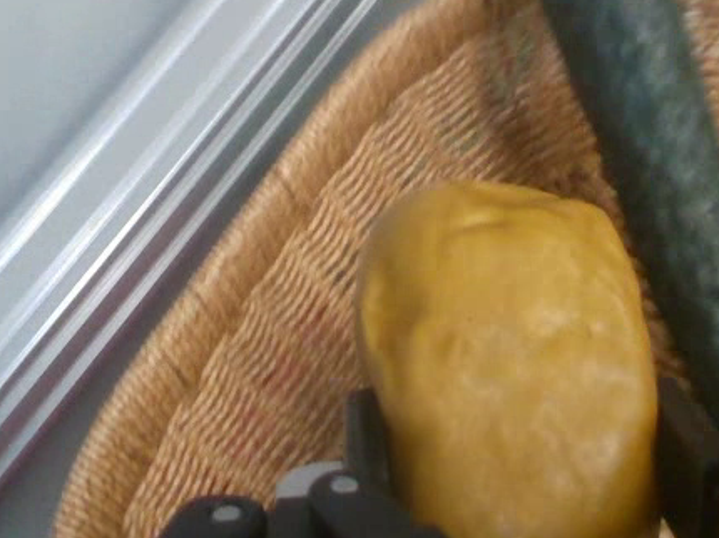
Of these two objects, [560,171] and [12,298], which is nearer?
[560,171]

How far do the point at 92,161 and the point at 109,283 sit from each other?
0.059m

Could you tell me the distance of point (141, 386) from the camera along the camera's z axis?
304 mm

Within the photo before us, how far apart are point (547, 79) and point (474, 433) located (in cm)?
23.7

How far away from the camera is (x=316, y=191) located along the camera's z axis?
0.333 m

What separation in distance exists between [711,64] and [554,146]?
0.062 m

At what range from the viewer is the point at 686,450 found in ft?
0.501

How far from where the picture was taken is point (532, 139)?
373 mm

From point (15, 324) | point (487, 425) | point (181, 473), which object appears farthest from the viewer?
point (15, 324)

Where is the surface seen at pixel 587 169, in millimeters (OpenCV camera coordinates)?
(82, -36, 368)

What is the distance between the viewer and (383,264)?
0.589 ft

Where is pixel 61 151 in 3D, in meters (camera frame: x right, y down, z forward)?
(-0.143, -0.056, 0.481)

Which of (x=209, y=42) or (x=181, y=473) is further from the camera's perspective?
(x=209, y=42)

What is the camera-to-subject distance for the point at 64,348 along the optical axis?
462 millimetres

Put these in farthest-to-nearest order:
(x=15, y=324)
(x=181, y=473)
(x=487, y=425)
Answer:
(x=15, y=324) > (x=181, y=473) > (x=487, y=425)

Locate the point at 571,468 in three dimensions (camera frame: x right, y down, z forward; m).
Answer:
(0.032, 0.030, 0.155)

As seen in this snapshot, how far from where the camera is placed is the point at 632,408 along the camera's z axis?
160 millimetres

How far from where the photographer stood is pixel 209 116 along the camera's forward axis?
1.541 feet

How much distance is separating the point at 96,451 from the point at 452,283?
0.166 metres

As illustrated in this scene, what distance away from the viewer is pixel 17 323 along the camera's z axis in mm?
457

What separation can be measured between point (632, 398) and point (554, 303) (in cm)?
1.9

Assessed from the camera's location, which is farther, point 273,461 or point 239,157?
point 239,157

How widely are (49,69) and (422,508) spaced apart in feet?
1.211
